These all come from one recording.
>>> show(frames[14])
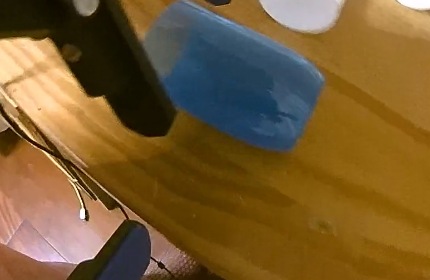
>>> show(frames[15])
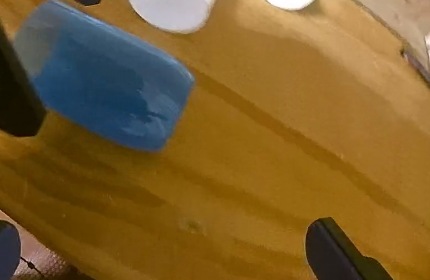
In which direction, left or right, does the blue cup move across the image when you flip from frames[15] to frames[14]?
right
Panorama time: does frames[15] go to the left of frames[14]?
no
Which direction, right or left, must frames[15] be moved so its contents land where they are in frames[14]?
right
